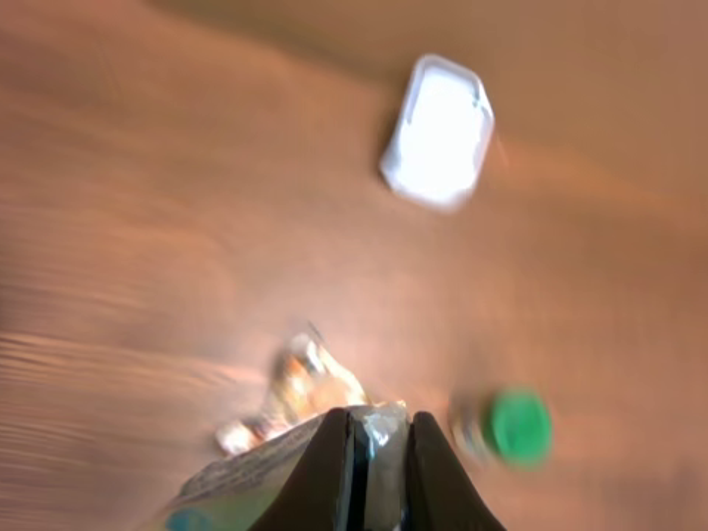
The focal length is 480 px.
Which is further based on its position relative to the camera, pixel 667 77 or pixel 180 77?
pixel 667 77

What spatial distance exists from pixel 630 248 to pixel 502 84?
302 millimetres

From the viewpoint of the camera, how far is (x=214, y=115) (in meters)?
0.53

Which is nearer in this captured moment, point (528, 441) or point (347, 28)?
point (528, 441)

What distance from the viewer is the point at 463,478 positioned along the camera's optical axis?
0.07 metres

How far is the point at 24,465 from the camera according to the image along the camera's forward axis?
1.292ft

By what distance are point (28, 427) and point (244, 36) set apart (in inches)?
18.14

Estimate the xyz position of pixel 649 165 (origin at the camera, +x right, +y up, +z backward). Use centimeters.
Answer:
(46.6, 15.7, -72.6)

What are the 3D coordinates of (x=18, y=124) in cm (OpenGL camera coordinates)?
(-31.9, 13.4, -47.0)

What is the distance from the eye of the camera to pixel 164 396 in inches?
17.27

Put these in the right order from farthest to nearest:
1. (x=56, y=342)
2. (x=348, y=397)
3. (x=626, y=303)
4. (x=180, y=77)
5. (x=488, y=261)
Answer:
(x=626, y=303) > (x=488, y=261) > (x=180, y=77) > (x=348, y=397) > (x=56, y=342)

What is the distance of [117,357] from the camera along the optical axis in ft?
1.43

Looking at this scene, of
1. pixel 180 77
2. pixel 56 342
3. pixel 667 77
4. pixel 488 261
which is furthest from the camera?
pixel 667 77

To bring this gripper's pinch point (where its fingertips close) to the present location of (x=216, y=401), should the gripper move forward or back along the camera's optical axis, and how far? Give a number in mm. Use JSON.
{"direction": "forward", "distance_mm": 354}

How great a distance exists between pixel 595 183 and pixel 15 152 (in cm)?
71.0

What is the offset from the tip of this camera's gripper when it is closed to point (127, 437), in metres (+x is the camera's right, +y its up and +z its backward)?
(-0.199, -0.114, -0.326)

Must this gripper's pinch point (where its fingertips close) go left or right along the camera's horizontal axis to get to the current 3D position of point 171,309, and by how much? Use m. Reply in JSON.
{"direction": "left", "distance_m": 0.176}

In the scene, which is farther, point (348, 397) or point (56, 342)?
point (348, 397)

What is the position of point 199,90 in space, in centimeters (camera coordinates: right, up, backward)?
(-16.9, 19.3, -53.8)

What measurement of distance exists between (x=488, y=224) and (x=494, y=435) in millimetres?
273

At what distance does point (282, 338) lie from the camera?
486 millimetres

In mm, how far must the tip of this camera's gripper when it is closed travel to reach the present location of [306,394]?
395

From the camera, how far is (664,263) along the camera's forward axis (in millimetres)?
687

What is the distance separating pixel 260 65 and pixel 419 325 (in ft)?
1.17

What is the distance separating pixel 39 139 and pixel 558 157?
0.63 metres

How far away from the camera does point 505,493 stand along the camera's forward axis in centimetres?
50.8

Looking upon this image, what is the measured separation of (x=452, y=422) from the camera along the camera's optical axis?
0.51 m
